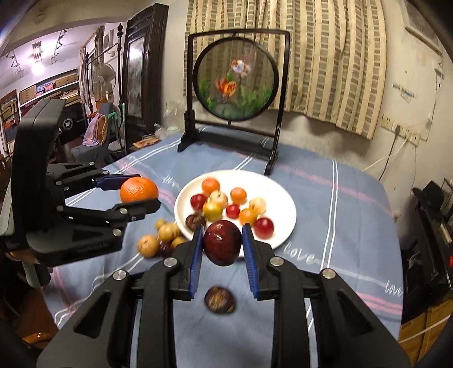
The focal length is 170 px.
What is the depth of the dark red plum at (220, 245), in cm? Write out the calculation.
Physical span ≈ 3.1 cm
Endpoints: (216, 265), (227, 220)
Span in pixels = sqrt((227 - 216)^2 + (265 - 220)^2) = 46 px
Distance from the camera = focal length * physical span / span in pixels = 170 * 3.1 / 46 = 11.5 cm
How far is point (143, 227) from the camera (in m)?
0.33
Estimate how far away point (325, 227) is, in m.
0.33
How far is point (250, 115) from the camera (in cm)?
52.7
